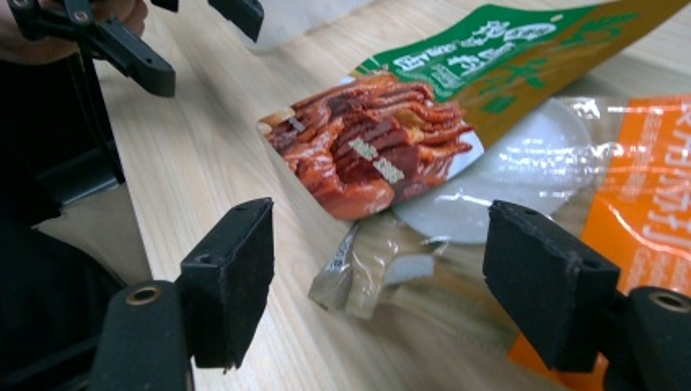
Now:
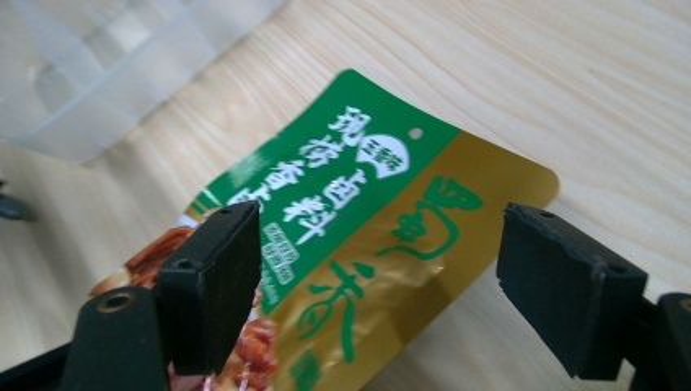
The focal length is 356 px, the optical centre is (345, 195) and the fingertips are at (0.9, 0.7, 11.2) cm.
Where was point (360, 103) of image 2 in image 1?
[501, 17]
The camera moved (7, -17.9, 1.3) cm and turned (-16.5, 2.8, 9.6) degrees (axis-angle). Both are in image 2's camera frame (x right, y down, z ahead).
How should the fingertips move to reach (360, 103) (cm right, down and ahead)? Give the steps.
In image 1: (501, 17)
Lens distortion: small
Without the rotation = (501, 17) rotated by (16.5, -2.8, -9.6) degrees = (466, -161)
Shift in y = -161 − 103 = -264 px
Pixels from centre = -161 − 195 = -356 px
Depth = (focal length × move down − pixels from centre × move ahead) ÷ shift = (356 × (-17.9) − (-356) × 1.3) ÷ (-264) = (-6372.4 − (-462.8)) ÷ (-264) = -5909.6 ÷ (-264) = 22.4 cm
Right of the camera = (x − centre x) × depth ÷ focal length = (360 − 345) × 22.4 ÷ 356 = 0.9 cm
Down from the camera = (y − centre y) × depth ÷ focal length = (103 − 195) × 22.4 ÷ 356 = -5.8 cm
Offset = (right, down, depth) − fingertips = (0.9, -5.8, 22.4) − (0.9, 0.7, 11.2) = (0.0, -6.5, 11.2) cm
Would closing now pinch that exact spot? no
